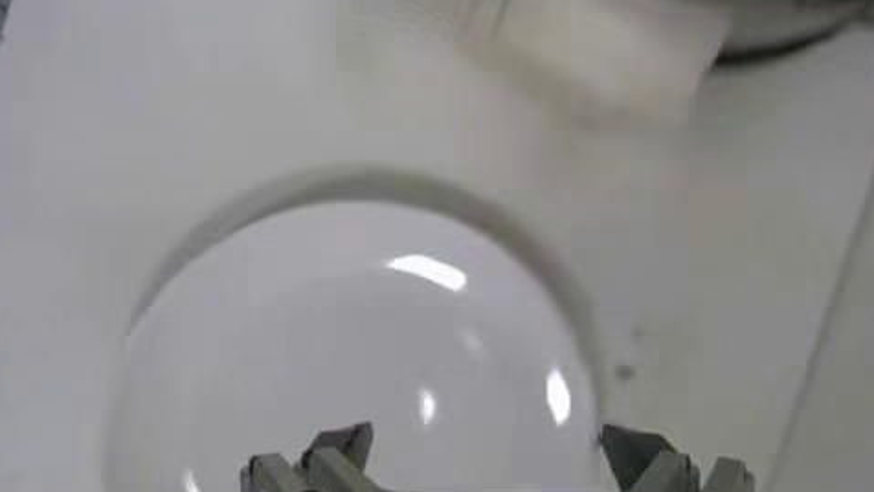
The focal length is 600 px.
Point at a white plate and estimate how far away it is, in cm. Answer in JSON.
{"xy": [357, 314], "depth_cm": 39.2}
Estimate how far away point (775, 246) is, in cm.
44.8
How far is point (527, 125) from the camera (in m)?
0.406
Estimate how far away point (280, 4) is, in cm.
37.1
